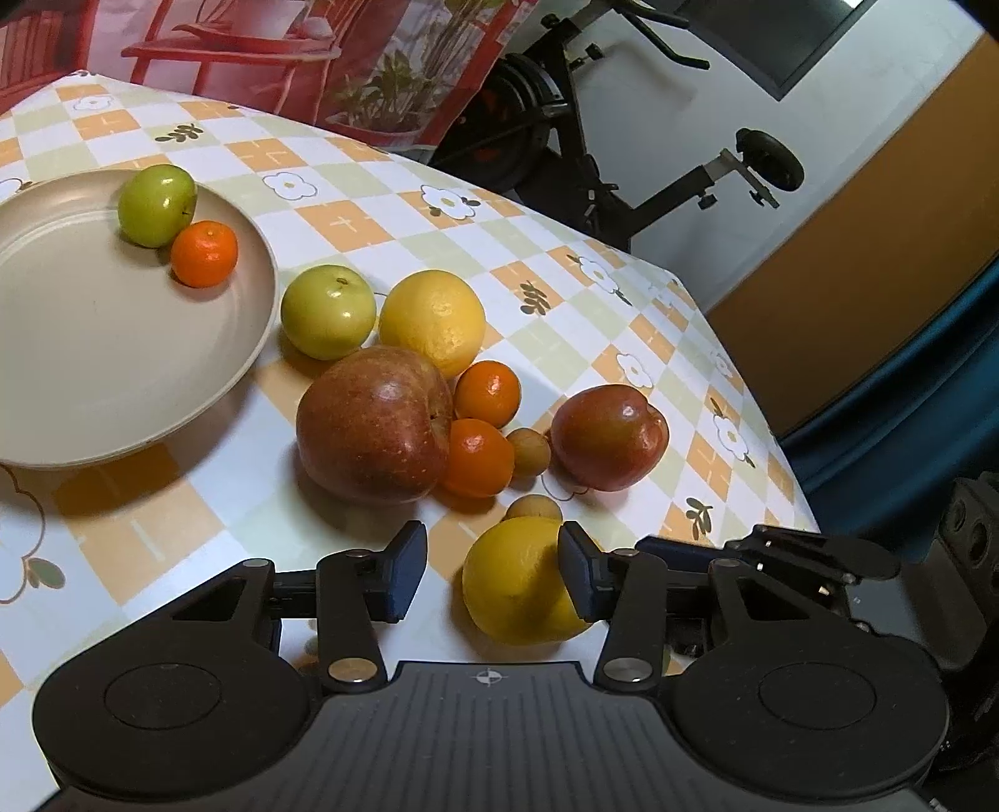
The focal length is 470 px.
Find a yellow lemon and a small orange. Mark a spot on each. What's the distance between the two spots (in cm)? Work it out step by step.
Yellow lemon: pixel (431, 314), depth ≈ 21.9 cm
Small orange: pixel (203, 252), depth ≈ 18.6 cm
Gap in the image plane ≈ 11.7 cm
Depth gap = 21.9 − 18.6 = 3.3 cm
Distance = √(gap in the image plane² + depth gap²) = √(11.7² + 3.3²) = 12.2 cm
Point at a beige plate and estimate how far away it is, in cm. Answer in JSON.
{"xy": [112, 353], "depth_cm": 15.6}
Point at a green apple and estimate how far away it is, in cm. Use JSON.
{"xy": [328, 305], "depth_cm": 20.0}
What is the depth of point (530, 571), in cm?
15.0
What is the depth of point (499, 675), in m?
0.061
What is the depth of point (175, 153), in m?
0.249
